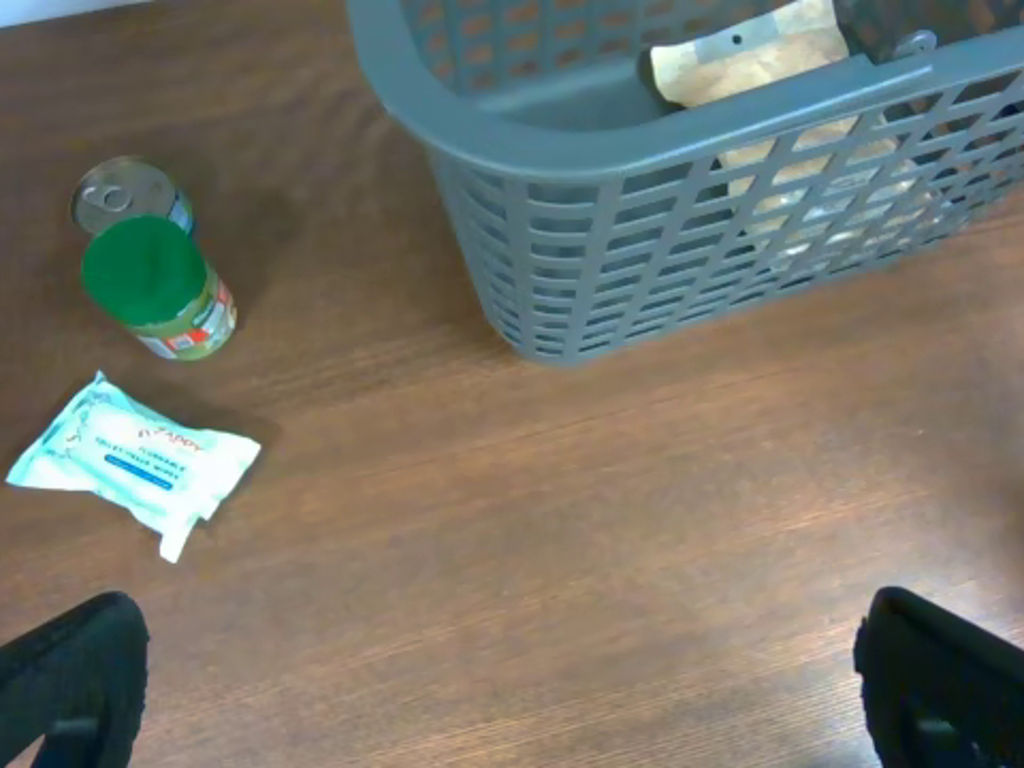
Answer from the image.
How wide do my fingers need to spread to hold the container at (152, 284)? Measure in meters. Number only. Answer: 0.061
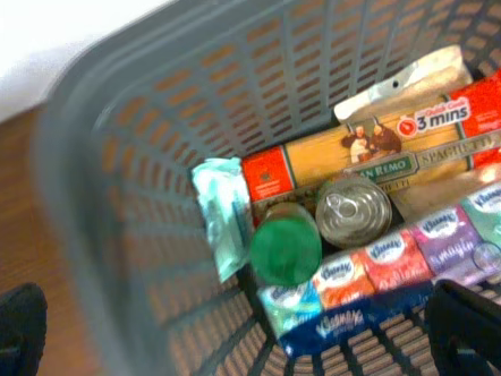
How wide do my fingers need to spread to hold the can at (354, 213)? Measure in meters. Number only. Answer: 0.074
